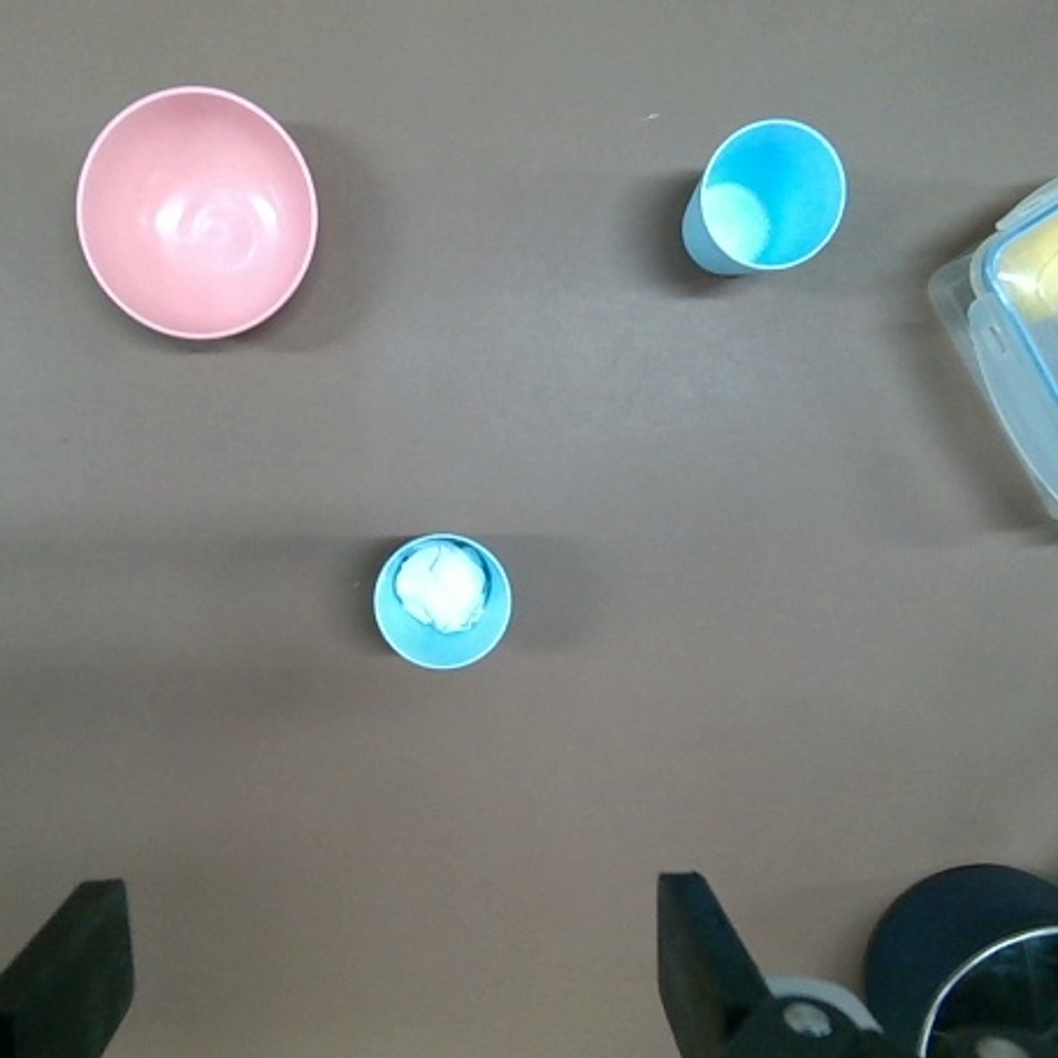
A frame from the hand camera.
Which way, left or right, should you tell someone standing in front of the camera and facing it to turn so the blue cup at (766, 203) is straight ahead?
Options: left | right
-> left
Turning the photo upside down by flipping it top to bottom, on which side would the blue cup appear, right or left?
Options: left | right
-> right
